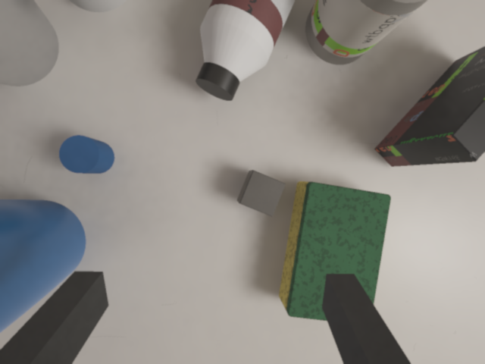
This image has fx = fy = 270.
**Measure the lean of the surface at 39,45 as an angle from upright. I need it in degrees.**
10°

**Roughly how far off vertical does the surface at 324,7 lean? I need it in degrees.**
0°

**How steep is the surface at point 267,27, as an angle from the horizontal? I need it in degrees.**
41°

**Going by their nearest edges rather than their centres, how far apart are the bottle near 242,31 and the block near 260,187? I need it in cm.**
5cm

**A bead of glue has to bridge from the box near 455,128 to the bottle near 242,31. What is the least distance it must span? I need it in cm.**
12cm

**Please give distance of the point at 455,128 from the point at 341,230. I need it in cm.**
10cm

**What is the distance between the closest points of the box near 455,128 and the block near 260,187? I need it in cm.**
9cm

